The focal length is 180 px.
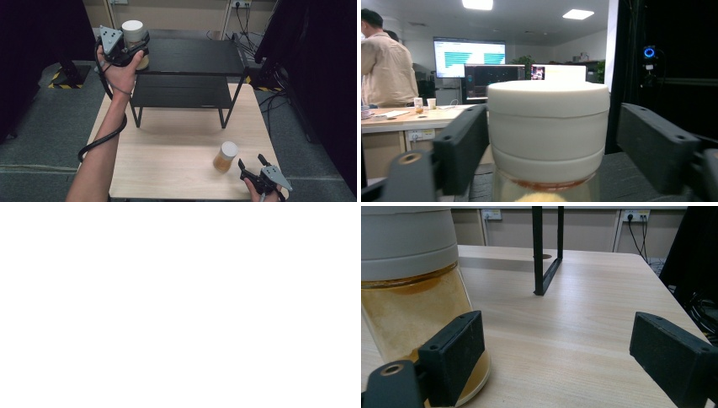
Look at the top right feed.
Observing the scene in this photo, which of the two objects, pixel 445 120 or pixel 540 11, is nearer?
pixel 445 120

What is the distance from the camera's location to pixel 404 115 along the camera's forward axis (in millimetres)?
1356

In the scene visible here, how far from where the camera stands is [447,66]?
3180 mm

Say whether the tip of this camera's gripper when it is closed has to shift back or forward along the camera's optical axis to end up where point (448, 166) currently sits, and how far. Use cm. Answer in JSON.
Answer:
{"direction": "back", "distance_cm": 4.5}

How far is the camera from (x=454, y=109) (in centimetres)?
160.0

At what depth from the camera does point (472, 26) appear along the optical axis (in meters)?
3.875

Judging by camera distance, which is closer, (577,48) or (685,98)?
(685,98)

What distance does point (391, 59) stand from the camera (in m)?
1.544

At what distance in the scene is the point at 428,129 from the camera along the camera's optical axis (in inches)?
49.26

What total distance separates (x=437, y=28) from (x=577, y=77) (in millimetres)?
3464

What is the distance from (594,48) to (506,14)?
2.212 meters

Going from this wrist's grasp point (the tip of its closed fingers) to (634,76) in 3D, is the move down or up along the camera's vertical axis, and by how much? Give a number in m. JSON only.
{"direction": "up", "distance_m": 0.164}

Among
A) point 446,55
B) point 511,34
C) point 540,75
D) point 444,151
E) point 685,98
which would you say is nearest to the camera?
point 444,151

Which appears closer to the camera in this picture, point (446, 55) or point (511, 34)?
point (446, 55)

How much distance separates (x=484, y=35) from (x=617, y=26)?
3842mm

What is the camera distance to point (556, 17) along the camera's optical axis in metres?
3.627

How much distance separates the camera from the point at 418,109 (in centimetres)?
144.6

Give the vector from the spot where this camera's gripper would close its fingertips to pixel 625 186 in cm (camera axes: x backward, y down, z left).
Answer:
(-33.7, 20.2, -20.3)

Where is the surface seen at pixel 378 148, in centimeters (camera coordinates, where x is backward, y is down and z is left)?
(-115.1, 29.7, 101.4)

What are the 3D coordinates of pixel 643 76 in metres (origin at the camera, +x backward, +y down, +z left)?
(-1.152, -0.157, -0.659)

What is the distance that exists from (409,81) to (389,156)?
0.786m

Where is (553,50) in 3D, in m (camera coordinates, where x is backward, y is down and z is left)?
(-5.419, -1.504, -0.418)

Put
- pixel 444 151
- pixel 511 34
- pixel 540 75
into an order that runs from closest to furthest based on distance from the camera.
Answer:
pixel 444 151 → pixel 540 75 → pixel 511 34

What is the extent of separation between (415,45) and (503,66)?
3.272 metres

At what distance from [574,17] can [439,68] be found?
2.697 m

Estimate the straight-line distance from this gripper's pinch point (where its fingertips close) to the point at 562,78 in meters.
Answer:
1.847

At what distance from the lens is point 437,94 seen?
12.421 ft
